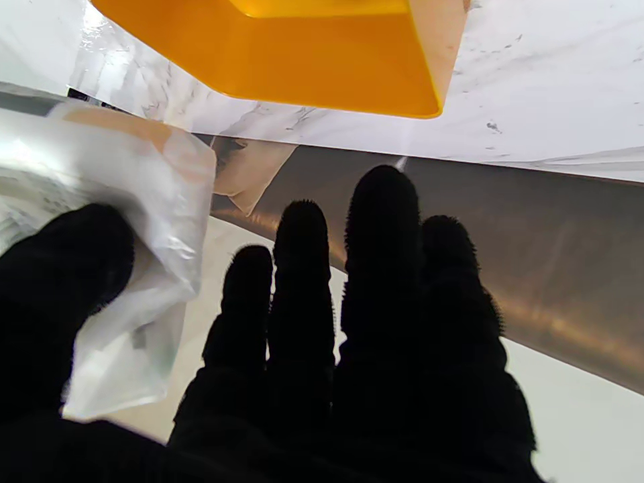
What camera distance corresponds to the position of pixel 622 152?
324 millimetres

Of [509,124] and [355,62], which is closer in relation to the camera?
[355,62]

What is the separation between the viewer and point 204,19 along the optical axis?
0.776 ft

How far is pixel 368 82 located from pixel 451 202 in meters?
0.289

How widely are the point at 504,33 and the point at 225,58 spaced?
175mm

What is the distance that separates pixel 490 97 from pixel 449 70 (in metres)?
0.133

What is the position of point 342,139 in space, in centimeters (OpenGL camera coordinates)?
(2.7, 14.2, -52.2)

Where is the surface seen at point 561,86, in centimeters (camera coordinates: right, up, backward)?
(15.3, 9.9, -25.2)

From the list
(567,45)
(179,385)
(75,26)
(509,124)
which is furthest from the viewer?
(179,385)

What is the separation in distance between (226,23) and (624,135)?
11.89 inches

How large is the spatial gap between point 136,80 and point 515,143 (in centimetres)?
50.4

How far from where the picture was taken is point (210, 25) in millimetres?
241

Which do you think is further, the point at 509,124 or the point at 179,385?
the point at 179,385

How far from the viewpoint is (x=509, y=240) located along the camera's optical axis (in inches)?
16.79

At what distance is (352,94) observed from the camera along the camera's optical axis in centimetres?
22.4

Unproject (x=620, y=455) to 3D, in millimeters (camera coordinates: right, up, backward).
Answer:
(261, -189, -341)

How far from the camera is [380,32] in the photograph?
0.222m

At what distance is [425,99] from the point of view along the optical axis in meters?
0.202

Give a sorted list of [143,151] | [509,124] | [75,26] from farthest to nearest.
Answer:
[75,26] > [509,124] > [143,151]

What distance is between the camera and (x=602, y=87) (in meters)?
0.240

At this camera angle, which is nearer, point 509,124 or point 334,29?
point 334,29

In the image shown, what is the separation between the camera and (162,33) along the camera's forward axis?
0.700 feet

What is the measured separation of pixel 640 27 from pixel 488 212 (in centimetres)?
27.4
